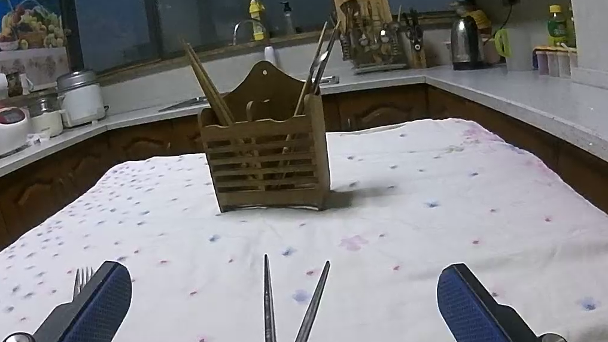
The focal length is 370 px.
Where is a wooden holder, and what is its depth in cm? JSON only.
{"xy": [268, 159], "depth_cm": 45.2}
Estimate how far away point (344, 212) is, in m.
0.422
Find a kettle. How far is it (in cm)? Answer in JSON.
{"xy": [465, 37], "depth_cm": 132.7}
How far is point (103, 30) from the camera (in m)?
2.232
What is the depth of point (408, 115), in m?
1.423
